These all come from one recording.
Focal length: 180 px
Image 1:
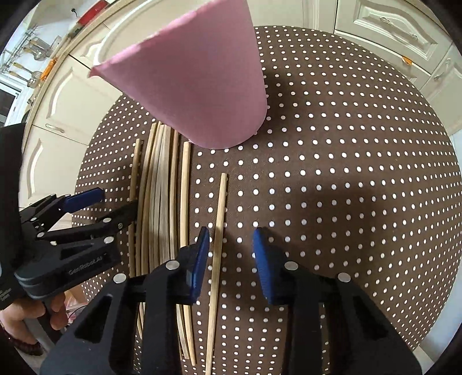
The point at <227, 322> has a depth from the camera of 123 millimetres.
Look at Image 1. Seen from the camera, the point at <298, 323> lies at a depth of 48 millimetres.
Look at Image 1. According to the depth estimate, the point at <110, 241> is 98 millimetres from the camera.
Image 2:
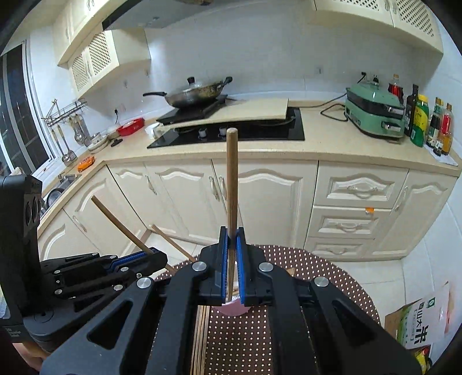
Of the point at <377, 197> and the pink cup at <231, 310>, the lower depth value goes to the pink cup at <231, 310>.
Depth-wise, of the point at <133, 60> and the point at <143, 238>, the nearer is the point at <133, 60>.
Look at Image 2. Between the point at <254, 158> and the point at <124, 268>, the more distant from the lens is the point at <254, 158>.
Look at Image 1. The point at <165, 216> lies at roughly 147 millimetres from the camera.
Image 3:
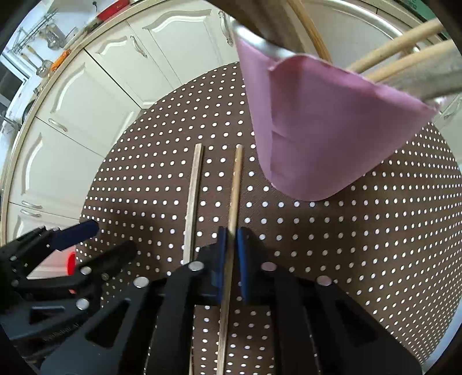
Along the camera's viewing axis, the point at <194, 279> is 69 millimetres out.
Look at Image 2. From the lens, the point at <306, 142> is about 571 millimetres away.
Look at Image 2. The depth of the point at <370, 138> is 529 millimetres.
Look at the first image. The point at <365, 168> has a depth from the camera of 112 millimetres.
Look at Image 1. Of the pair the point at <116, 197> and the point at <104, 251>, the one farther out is the point at <116, 197>.
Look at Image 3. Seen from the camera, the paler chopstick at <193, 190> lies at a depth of 128 millimetres.
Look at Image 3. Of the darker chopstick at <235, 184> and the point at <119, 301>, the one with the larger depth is the darker chopstick at <235, 184>.
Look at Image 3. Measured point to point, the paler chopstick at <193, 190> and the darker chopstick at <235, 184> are 31 millimetres apart.
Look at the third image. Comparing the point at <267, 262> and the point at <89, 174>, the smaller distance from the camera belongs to the point at <267, 262>.
